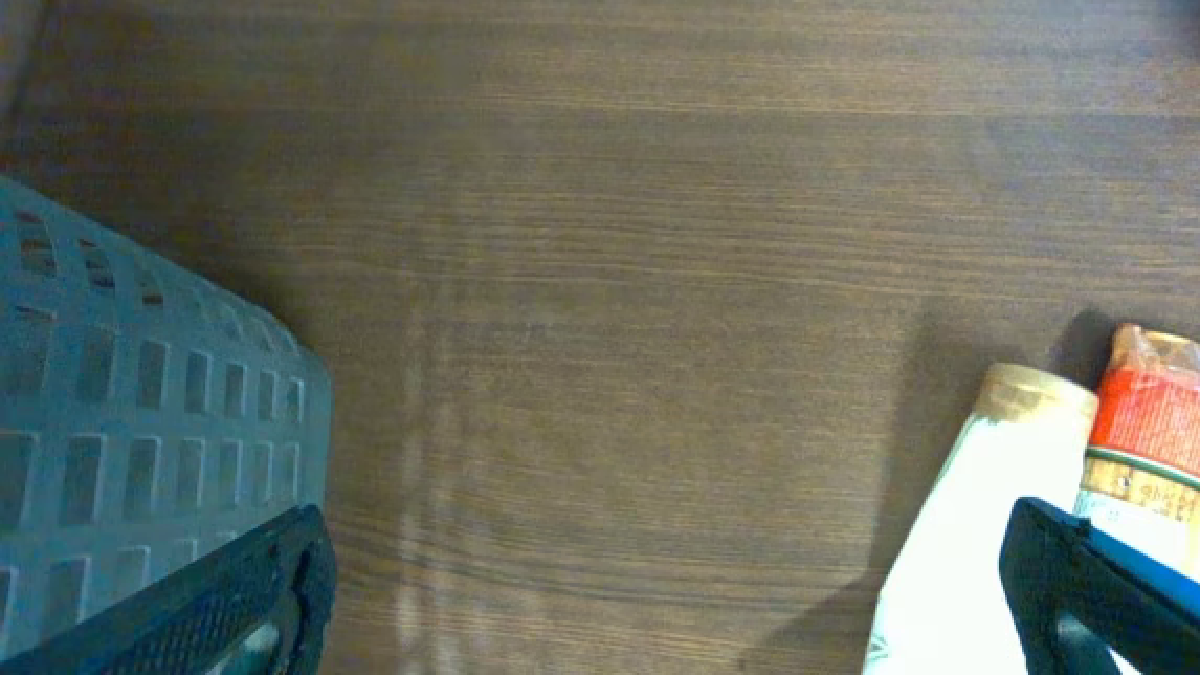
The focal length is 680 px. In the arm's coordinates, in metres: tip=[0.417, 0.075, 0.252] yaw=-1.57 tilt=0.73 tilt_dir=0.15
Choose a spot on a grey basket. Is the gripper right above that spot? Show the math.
Grey basket: pixel (164, 390)
Where the gripper would land: (734, 500)
Error right in the picture ≈ -0.204 m
Error up in the picture ≈ 0.037 m
Picture right, in the arm's axes = (cos(yaw), sin(yaw)) = (cos(-1.57), sin(-1.57)) = (0.001, -1.000)
Picture up, in the arm's axes = (-sin(yaw), cos(yaw)) = (1.000, 0.001)
Move = error right × picture right + error up × picture up = -0.204 × (0.001, -1.000) + 0.037 × (1.000, 0.001) = (0.037, 0.204) m
New position = tip + move = (0.417, 0.075) + (0.037, 0.204) = (0.454, 0.279) m
Length of the move = √(0.037² + 0.204²) = 0.207 m
Lined up (within 0.02 m)? 0.207 ≥ 0.02, so no
